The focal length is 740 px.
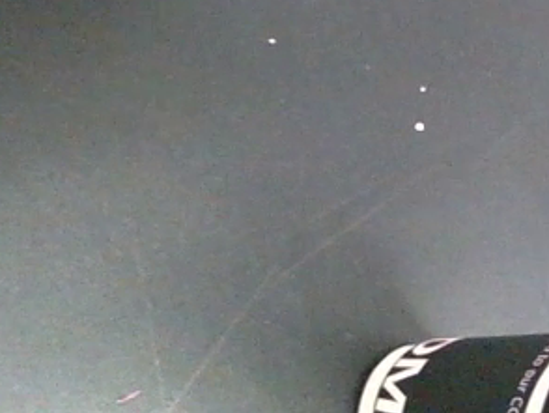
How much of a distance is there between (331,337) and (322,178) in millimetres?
63

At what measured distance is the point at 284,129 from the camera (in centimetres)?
28.5

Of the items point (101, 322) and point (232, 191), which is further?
point (232, 191)

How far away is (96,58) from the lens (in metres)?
0.25

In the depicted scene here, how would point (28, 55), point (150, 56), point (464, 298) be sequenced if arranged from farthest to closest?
point (464, 298)
point (150, 56)
point (28, 55)

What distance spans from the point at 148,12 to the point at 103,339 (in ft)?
0.37

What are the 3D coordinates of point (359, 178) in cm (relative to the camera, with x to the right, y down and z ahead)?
(3.5, -1.1, 30.3)

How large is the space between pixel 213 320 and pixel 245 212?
4.1cm

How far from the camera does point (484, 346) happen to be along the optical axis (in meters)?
0.25

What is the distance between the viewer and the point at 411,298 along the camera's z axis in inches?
12.27

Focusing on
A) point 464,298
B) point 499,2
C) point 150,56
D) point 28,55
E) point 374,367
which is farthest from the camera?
point 499,2

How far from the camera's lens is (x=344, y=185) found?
0.30m

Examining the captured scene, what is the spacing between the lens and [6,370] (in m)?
0.23

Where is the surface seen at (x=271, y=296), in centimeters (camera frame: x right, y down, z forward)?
(-0.1, 3.4, 27.6)

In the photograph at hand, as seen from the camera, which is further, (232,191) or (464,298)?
(464,298)

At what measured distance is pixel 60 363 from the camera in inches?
9.22

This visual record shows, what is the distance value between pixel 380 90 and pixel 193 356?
5.37 inches

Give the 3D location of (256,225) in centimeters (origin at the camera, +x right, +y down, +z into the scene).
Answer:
(-0.6, 0.7, 27.5)

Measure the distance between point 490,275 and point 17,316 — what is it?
0.21m

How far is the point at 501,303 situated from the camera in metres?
0.34

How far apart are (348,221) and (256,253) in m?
0.04

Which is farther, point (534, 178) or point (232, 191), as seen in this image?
point (534, 178)

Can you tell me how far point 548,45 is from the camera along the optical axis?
0.37 meters
